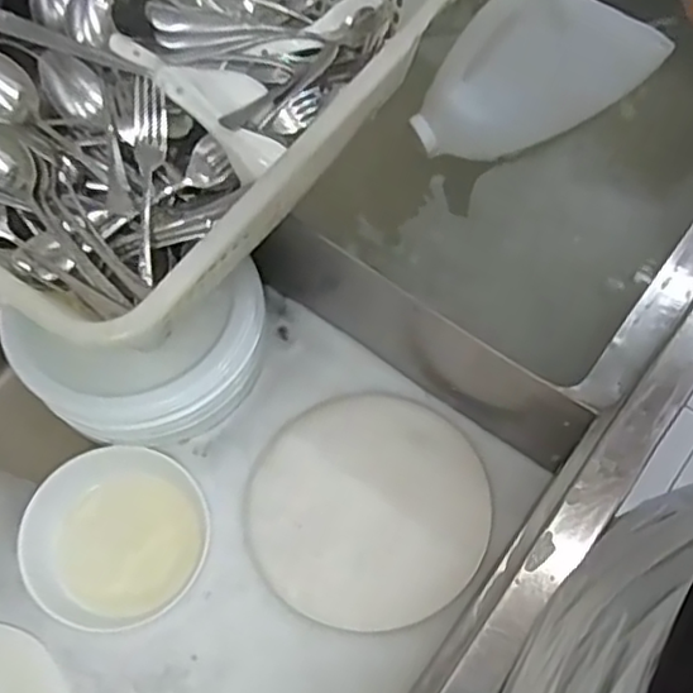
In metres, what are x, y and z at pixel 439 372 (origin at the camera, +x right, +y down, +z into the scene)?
(0.094, 0.029, 0.775)

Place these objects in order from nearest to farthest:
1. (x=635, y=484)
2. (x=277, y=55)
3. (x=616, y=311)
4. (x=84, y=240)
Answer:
(x=635, y=484), (x=84, y=240), (x=277, y=55), (x=616, y=311)

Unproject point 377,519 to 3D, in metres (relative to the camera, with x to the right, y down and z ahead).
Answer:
(0.030, 0.162, 0.713)

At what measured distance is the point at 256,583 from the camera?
0.711 m

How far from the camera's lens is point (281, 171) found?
599mm

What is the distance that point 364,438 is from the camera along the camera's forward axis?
738 mm

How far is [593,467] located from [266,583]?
1.054 ft

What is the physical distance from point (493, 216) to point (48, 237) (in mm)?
450

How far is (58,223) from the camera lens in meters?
0.630

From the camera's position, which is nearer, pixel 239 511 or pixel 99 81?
pixel 99 81

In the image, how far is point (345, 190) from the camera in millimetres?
856

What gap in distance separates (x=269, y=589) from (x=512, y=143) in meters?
0.543

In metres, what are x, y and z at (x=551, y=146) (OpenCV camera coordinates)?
(0.230, -0.217, 0.884)

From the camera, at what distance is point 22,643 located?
2.289 ft

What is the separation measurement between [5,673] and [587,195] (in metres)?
0.748

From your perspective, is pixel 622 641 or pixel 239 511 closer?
pixel 622 641

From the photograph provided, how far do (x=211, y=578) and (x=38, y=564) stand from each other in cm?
16.2

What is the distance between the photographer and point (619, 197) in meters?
0.870

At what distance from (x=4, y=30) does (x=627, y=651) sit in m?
0.622

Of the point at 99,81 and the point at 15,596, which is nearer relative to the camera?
the point at 99,81

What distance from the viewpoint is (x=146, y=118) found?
25.09 inches

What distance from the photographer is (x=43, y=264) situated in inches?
24.44

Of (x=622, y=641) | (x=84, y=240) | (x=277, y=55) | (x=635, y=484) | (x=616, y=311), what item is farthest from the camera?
(x=616, y=311)
